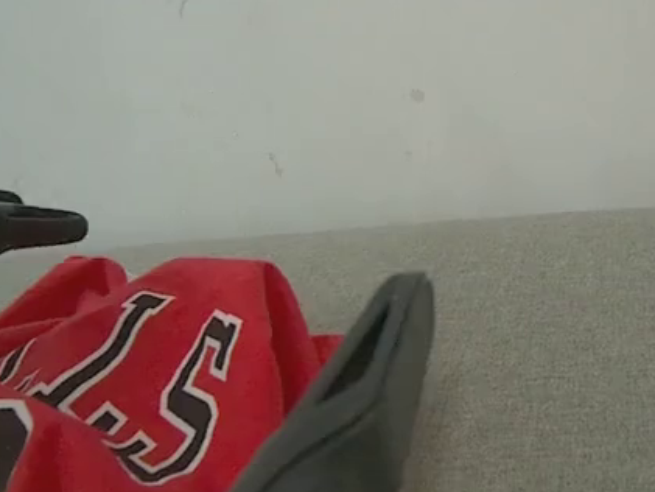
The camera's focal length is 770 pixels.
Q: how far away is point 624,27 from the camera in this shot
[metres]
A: 0.492 m.
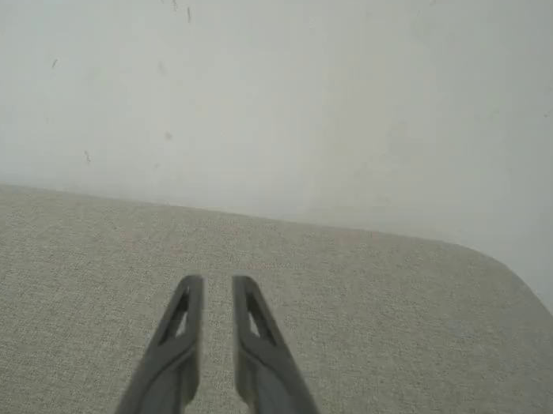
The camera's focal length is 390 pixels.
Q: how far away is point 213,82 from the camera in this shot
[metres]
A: 0.508 m.
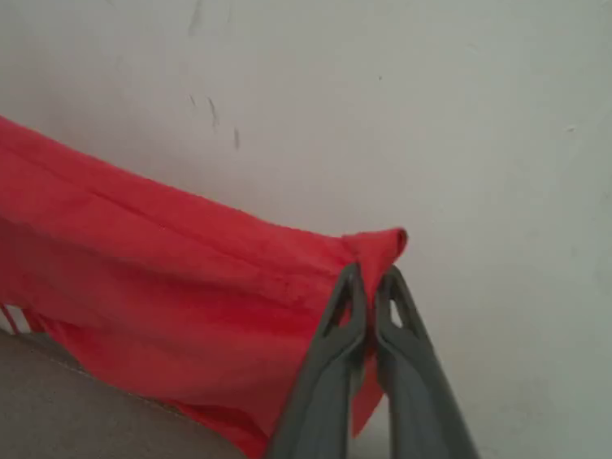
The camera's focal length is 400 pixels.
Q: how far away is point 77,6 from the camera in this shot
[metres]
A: 0.267 m.
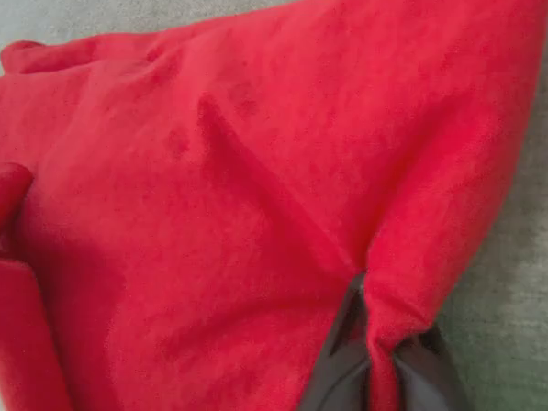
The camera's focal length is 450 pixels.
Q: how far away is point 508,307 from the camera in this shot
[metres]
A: 0.083 m.
